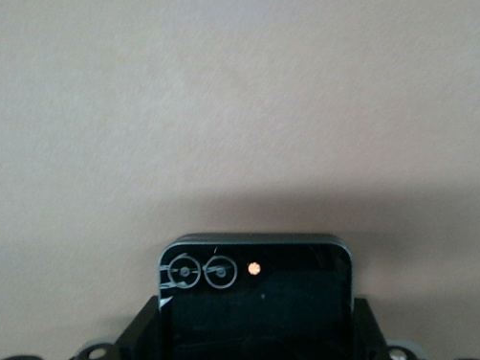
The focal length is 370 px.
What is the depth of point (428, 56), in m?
0.152
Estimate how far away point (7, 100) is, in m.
0.149
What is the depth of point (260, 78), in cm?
15.1
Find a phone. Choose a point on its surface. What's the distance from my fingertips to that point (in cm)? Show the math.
Where the fingertips would meet: pixel (262, 312), depth ~ 16.4 cm
Phone: pixel (255, 307), depth ~ 13.9 cm
Forward = object depth - fingertip depth = 13.9 - 16.4 = -2.5 cm
Right of the fingertips ~ -0.1 cm
Down from the fingertips ~ -1.1 cm
Total distance = sqrt(forward**2 + right**2 + down**2) = sqrt((-2.5)**2 + (-0.1)**2 + (-1.1)**2) = 2.7 cm
